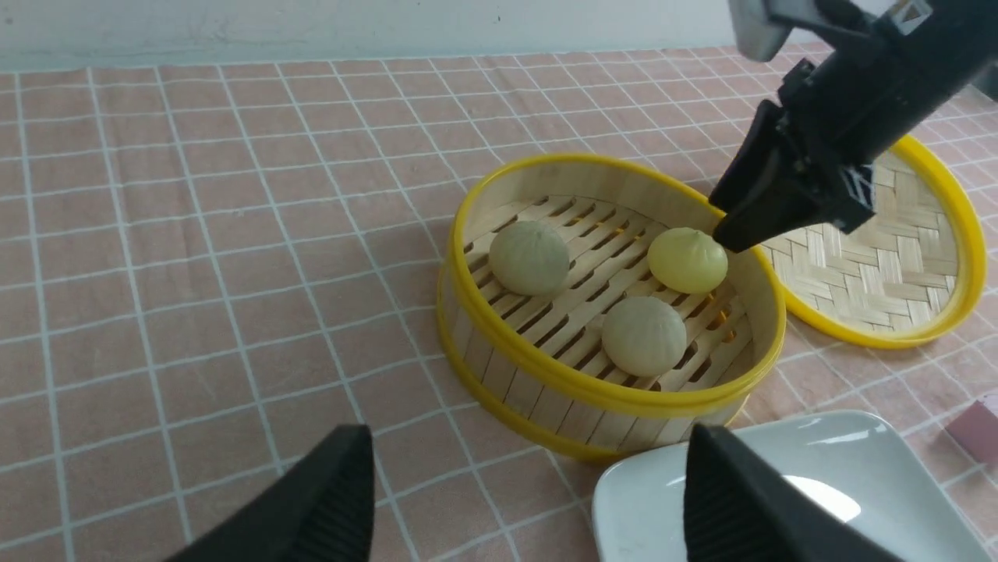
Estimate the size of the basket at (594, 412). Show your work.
Physical span ≈ 19.8 cm
Opposite edges: (446, 254), (770, 370)
Apparent span = √((770 - 446)² + (370 - 254)²) = 344 px
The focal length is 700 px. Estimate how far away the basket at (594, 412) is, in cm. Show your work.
Distance from the camera = focal length · physical span / apparent span = 700 · 19.8 / 344 = 40.3 cm
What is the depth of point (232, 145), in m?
0.528
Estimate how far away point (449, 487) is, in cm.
37.7
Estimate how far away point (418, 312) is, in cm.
45.7
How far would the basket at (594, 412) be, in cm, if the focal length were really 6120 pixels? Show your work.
Distance from the camera = focal length · physical span / apparent span = 6120 · 19.8 / 344 = 352.3 cm
